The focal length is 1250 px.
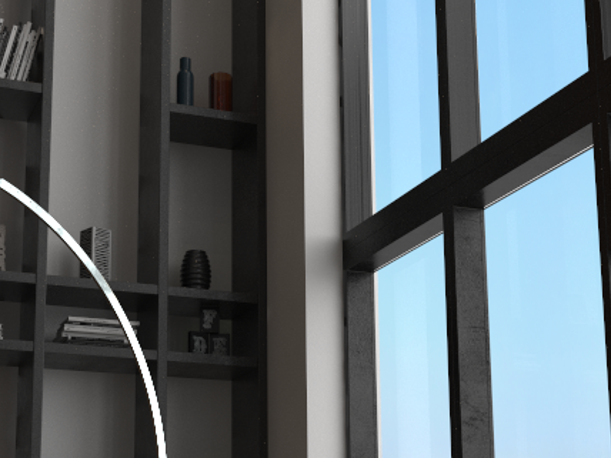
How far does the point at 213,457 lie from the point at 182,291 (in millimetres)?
771

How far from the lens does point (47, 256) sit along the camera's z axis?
539 cm

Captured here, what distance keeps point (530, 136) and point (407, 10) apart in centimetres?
131

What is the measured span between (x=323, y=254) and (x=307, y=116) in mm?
588

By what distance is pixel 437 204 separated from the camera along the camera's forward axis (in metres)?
4.39

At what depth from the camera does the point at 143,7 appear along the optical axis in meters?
5.87

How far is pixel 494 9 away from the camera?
439 centimetres

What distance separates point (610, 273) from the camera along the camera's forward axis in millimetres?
3430

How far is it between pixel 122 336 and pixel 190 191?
2.90 feet

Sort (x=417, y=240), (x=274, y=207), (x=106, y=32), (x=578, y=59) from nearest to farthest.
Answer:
(x=578, y=59) < (x=417, y=240) < (x=274, y=207) < (x=106, y=32)

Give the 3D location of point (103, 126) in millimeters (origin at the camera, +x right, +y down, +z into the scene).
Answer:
(-909, -457, 5663)

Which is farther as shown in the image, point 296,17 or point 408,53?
point 296,17

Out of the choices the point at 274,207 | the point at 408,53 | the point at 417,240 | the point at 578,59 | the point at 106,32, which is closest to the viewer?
the point at 578,59

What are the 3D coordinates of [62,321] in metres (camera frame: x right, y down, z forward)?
(-1.05, 0.40, 5.33)

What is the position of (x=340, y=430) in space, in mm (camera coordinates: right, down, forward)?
(138, 790, 4860)

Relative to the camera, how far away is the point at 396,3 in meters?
5.13

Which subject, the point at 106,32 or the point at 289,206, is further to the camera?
the point at 106,32

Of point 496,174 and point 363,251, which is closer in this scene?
point 496,174

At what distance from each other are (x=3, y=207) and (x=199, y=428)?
1.28 metres

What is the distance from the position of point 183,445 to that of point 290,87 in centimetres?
161

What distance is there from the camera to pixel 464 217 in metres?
4.29

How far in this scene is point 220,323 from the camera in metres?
5.62

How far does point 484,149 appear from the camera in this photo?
13.6ft
